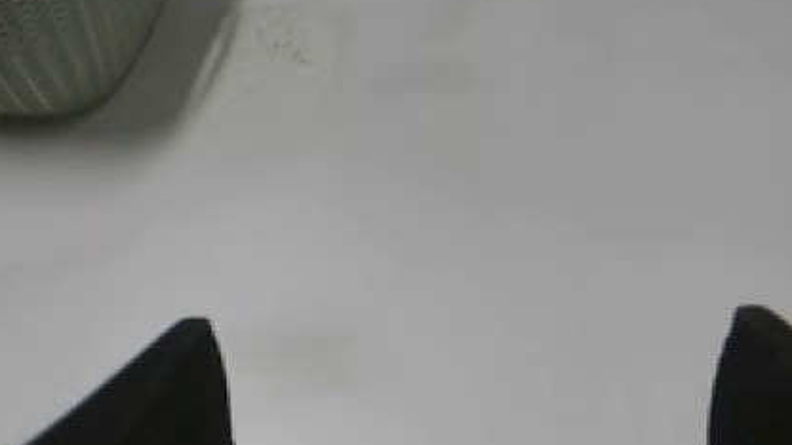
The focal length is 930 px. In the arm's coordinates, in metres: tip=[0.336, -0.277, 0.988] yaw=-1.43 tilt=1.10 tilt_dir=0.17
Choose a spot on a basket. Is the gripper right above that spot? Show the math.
Basket: pixel (44, 2)
Where the gripper would land: below the picture
Offset right in the picture ≈ -0.165 m
Offset up in the picture ≈ 0.227 m
Picture right, in the arm's axes = (cos(yaw), sin(yaw)) = (cos(-1.43), sin(-1.43)) = (0.140, -0.990)
Picture up, in the arm's axes = (-sin(yaw), cos(yaw)) = (0.990, 0.140)
Move = offset right × picture right + offset up × picture up = -0.165 × (0.140, -0.990) + 0.227 × (0.990, 0.140) = (0.202, 0.195) m
Target = tip + move = (0.336, -0.277) + (0.202, 0.195) = (0.538, -0.082) m
Distance to move = √(0.202² + 0.195²) = 0.281 m
Lined up (within 0.02 m)? 0.281 ≥ 0.02, so no
